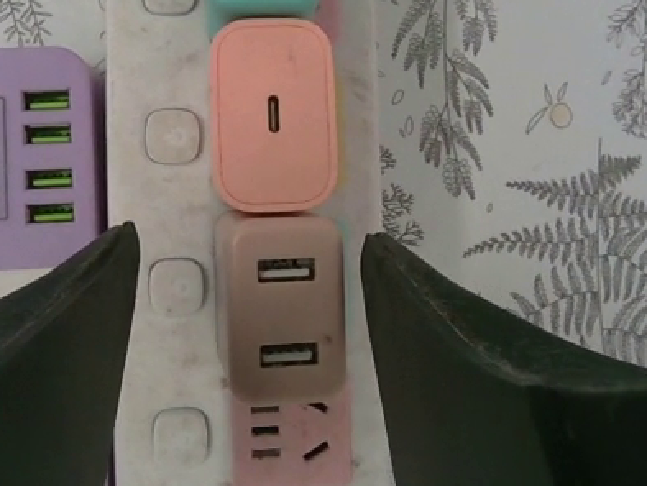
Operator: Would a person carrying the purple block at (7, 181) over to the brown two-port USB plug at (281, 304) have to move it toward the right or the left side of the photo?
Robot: right
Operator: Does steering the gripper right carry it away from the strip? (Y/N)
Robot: Y
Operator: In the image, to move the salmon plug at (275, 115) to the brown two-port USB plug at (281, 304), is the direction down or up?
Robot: down
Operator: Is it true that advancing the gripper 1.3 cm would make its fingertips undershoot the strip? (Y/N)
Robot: Y
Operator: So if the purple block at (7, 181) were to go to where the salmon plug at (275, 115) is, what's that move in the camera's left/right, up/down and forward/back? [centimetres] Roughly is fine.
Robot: right 7, up 2 and back 3
